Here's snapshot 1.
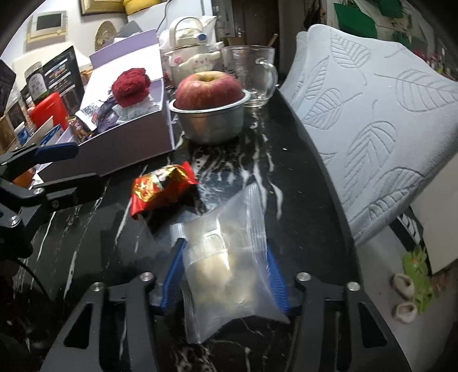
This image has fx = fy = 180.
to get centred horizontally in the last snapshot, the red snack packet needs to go right.
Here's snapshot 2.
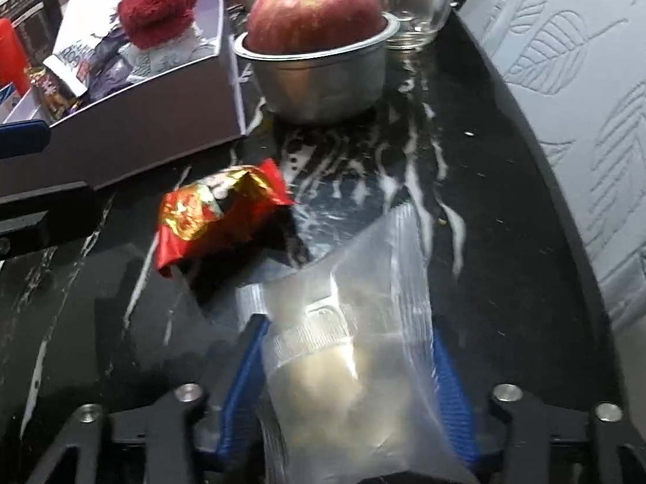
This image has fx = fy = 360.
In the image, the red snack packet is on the left.
